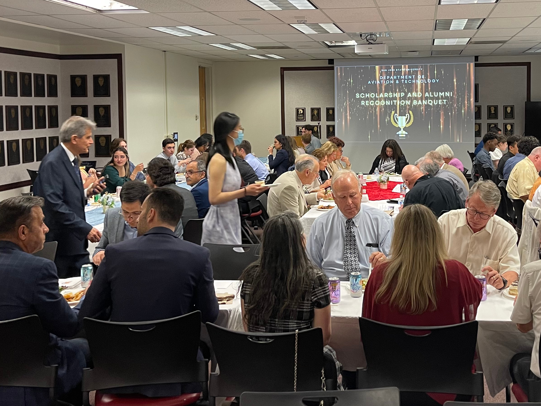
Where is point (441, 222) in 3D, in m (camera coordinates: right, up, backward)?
(1.11, -0.12, -4.11)

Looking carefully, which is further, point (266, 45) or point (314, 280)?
point (266, 45)

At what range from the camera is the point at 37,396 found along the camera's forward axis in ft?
9.62

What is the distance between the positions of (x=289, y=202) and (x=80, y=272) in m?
2.16

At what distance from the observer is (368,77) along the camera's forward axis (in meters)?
15.4

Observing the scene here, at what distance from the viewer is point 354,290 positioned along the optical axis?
11.4 feet

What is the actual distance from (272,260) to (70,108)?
10.6 meters

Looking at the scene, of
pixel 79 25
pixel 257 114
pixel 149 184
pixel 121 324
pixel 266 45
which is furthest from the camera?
pixel 257 114

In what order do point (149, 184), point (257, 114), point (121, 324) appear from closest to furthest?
point (121, 324), point (149, 184), point (257, 114)

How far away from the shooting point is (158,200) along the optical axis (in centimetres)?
301

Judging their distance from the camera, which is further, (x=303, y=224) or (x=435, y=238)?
(x=303, y=224)

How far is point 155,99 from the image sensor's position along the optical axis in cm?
1350

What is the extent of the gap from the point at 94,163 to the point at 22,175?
1741 millimetres

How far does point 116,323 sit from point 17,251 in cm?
53

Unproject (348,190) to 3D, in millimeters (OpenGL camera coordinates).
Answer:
(499, 82, -4118)

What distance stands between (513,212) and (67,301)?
241 inches

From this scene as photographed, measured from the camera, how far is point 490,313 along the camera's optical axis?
3.06 metres

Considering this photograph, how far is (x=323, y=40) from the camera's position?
1120 cm

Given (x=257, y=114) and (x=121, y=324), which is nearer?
(x=121, y=324)

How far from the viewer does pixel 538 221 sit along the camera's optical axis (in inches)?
191

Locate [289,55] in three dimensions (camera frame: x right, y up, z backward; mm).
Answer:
(449, 3380, -14905)

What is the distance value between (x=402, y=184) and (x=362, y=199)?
1211 mm

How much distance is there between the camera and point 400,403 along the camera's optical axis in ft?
8.51
